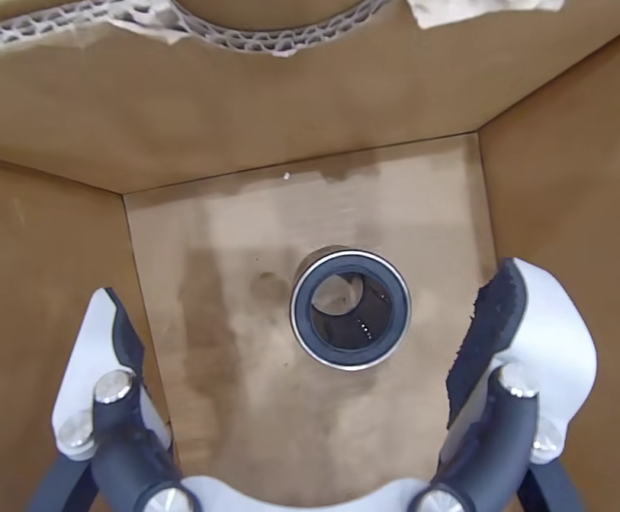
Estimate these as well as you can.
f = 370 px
(1) Looking at this photo, what's the depth of the box @ (333, 106)?
Solution: 13.5 centimetres
(2) From the camera, how far is the spot at pixel (130, 381)?
Solution: 8.2 centimetres
(3) Give the range difference of the spot at pixel (160, 338) relative to the spot at pixel (292, 72).
Solution: 11.5 centimetres
(4) the depth at the spot at pixel (8, 313)?
Solution: 11.9 centimetres
(5) Distance of the spot at pixel (242, 116) from camera < 18 centimetres?
Solution: Yes
(6) What distance is the spot at pixel (437, 310) from the camera at?
Solution: 21.9 centimetres
(7) In this picture, how far from the camera is the spot at pixel (291, 357)?
Solution: 21.9 centimetres
